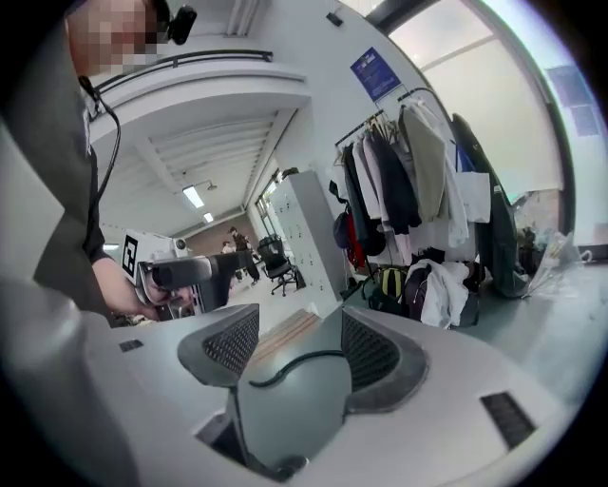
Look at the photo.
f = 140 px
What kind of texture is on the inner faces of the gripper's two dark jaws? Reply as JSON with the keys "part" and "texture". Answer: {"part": "gripper jaws", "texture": "grid-like mesh"}
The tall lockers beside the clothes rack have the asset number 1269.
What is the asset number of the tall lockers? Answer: 1269
Determine whether the surface at (241, 175) or the surface at (422, 272) is closer to the camera. Answer: The surface at (422, 272) is closest.
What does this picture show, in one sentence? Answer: A fisheye view past a gripper's two jaws shows a bright indoor room with clothes hanging on a rack, tall lockers, an office chair and a person standing at the left.
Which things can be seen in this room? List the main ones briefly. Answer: Clothes rack, clothes, bags, lockers, office chair, blue sign, people, gripper jaws
I want to know how far the point near (294, 361) is from the camera. Report lengths in cm. Answer: Its depth is about 95 cm.
